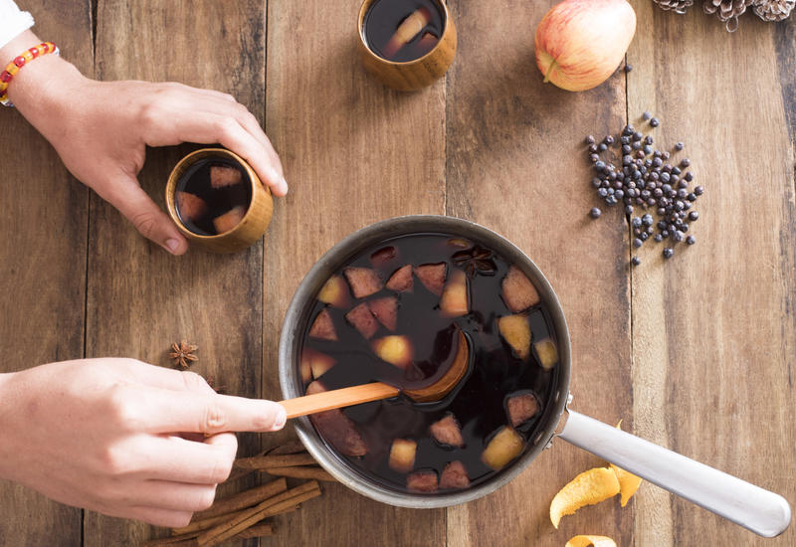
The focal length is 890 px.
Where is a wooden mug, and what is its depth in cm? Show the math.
Position in the image: (249, 220)
Endpoints: (178, 162), (260, 237)
Size in the image = √((260 − 178)² + (237 − 162)²) = 111 px
True size ≈ 8.0 cm
Distance from the camera = focal length × true size ÷ size in the image = 890 × 8.0 ÷ 111 = 64.1 cm
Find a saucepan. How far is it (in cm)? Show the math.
Position in the image: (553, 418)
Endpoints: (295, 298), (784, 525)
Size in the image = √((784 − 295)² + (525 − 298)²) = 539 px
True size ≈ 34.9 cm
Distance from the camera = focal length × true size ÷ size in the image = 890 × 34.9 ÷ 539 = 57.6 cm
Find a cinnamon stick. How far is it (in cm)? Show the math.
Position in the image: (244, 499)
Endpoints: (192, 519), (287, 483)
Size in the image = √((287 − 192)² + (519 − 483)²) = 102 px
True size ≈ 7.5 cm
Distance from the camera = focal length × true size ÷ size in the image = 890 × 7.5 ÷ 102 = 65.4 cm
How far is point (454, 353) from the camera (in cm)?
61.1
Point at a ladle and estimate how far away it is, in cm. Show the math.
Position in the image: (381, 389)
Endpoints: (288, 411), (467, 367)
Size in the image = √((467 − 288)² + (411 − 367)²) = 184 px
True size ≈ 12.4 cm
Distance from the camera = focal length × true size ÷ size in the image = 890 × 12.4 ÷ 184 = 60.0 cm
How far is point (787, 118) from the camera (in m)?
0.689
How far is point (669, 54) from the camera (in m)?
0.692
